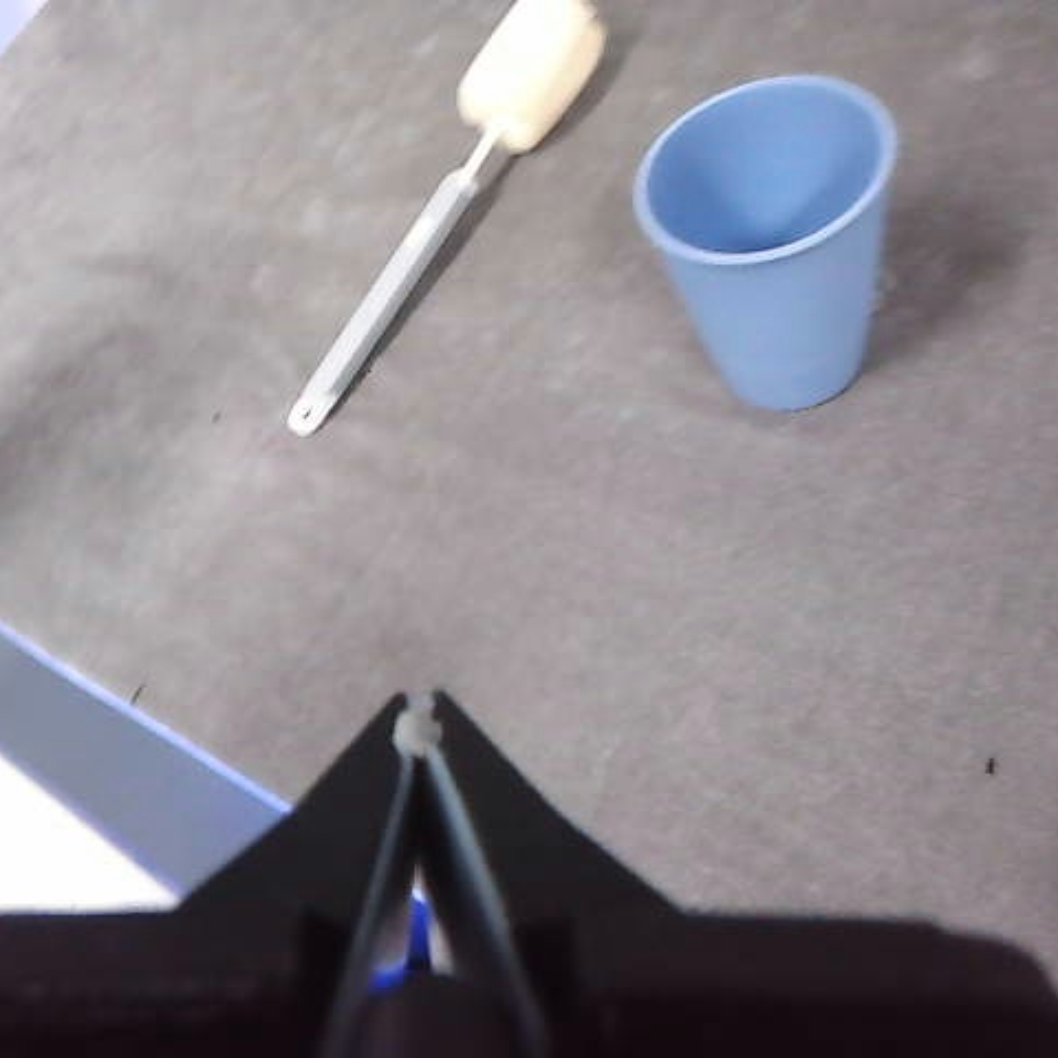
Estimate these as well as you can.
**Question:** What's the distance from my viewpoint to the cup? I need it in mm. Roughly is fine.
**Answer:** 361 millimetres

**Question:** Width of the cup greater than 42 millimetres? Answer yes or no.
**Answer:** yes

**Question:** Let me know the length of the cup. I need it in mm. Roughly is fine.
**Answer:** 114 millimetres

